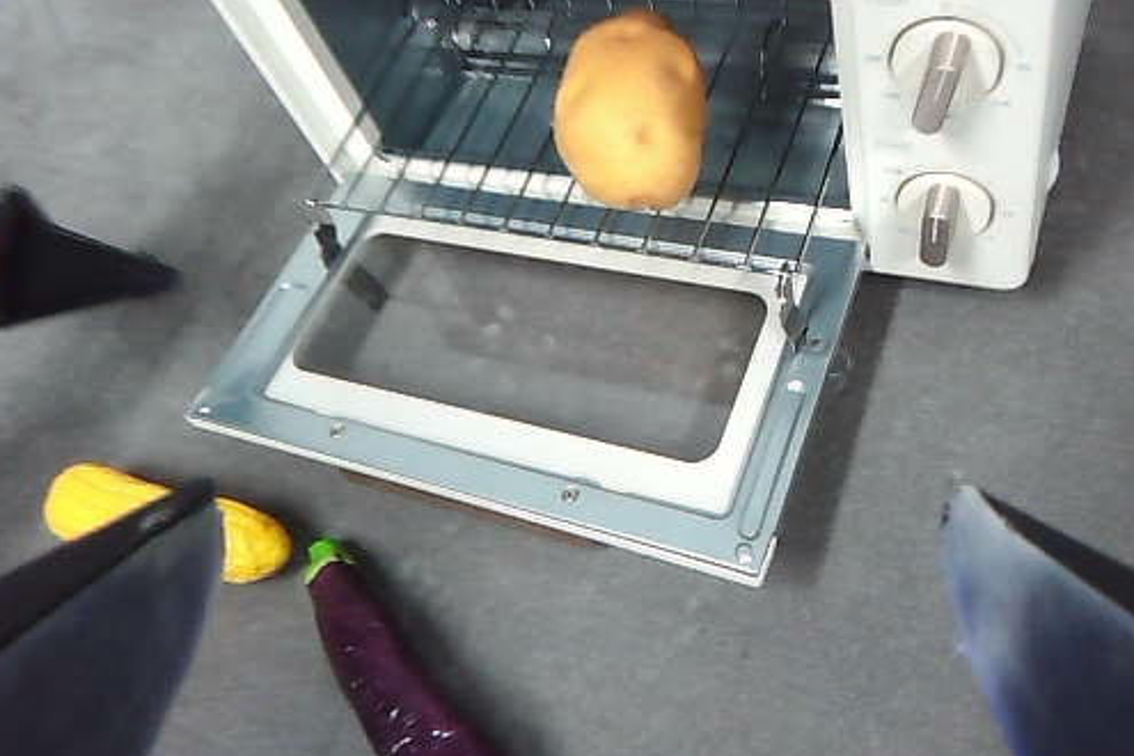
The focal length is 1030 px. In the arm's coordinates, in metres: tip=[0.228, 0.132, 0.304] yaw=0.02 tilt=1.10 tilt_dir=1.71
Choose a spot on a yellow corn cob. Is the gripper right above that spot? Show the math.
Yellow corn cob: at (92, 493)
Going straight down, the gripper lands: below the image
Gap right in the image: about -0.296 m
Gap up in the image: about 0.185 m
Image right, in the arm's axes = (cos(yaw), sin(yaw)) = (cos(0.02), sin(0.02)) = (1.000, 0.020)
Image up, in the arm's axes = (-sin(yaw), cos(yaw)) = (-0.020, 1.000)
Move = gap right * image right + gap up * image up = -0.296 * (1.000, 0.020) + 0.185 * (-0.020, 1.000) = (-0.300, 0.179) m
Goal = tip + move = (0.228, 0.132) + (-0.300, 0.179) = (-0.072, 0.311) m
Length of the move = sqrt((-0.300)^2 + 0.179^2) = 0.349 m
Lined up (within 0.02 m)? 0.349 >= 0.02, so no
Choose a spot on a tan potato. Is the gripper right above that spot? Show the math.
Tan potato: at (631, 90)
Going straight down, the gripper lands: below the image
Gap right in the image: about -0.012 m
Gap up in the image: about 0.262 m
Image right, in the arm's axes = (cos(yaw), sin(yaw)) = (cos(0.02), sin(0.02)) = (1.000, 0.020)
Image up, in the arm's axes = (-sin(yaw), cos(yaw)) = (-0.020, 1.000)
Move = gap right * image right + gap up * image up = -0.012 * (1.000, 0.020) + 0.262 * (-0.020, 1.000) = (-0.017, 0.262) m
Goal = tip + move = (0.228, 0.132) + (-0.017, 0.262) = (0.211, 0.394) m
Length of the move = sqrt((-0.017)^2 + 0.262^2) = 0.263 m
Lined up (within 0.02 m)? 0.263 >= 0.02, so no
